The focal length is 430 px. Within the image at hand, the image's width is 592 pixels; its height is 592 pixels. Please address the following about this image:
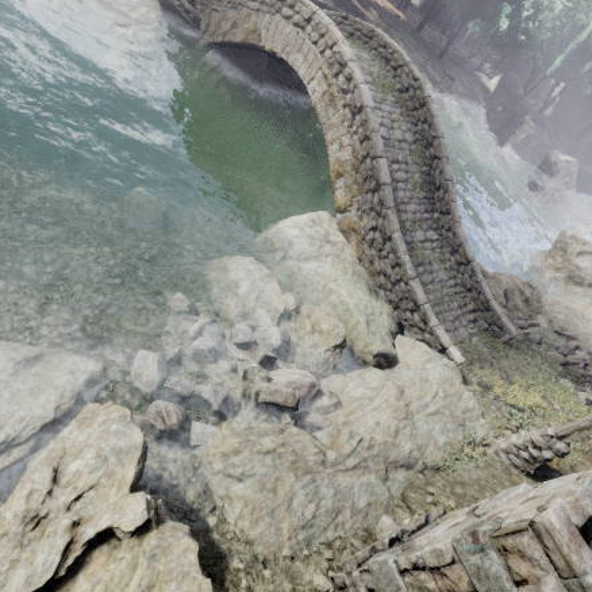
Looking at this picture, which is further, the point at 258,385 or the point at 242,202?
the point at 242,202

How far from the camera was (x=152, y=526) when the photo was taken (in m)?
4.15

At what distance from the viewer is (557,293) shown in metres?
21.9

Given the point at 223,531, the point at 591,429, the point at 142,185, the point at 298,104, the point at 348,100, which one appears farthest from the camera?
the point at 298,104

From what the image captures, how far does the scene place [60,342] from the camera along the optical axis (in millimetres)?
7700

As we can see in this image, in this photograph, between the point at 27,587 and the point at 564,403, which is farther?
the point at 564,403

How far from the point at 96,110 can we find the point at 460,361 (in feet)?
43.2

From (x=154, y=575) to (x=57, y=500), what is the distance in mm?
1375

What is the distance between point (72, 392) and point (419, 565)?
5.57 m

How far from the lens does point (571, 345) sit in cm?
1646

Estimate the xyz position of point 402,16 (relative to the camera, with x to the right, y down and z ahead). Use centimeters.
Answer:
(1032, -2721, 4605)

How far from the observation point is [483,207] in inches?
1192

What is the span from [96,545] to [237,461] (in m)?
3.10

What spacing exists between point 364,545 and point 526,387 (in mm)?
8410

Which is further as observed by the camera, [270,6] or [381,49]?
[381,49]

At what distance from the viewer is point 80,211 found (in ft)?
35.0

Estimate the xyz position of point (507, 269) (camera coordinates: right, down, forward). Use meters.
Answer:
(12.05, -1.36, 25.53)

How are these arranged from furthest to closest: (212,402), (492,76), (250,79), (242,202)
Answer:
(492,76)
(250,79)
(242,202)
(212,402)

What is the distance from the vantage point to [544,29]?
163 feet

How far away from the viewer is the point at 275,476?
6.98 metres

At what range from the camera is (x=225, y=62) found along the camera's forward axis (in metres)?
17.8

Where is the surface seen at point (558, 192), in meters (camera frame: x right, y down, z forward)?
(25.70, -9.86, 44.73)

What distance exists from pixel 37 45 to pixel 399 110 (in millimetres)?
11833
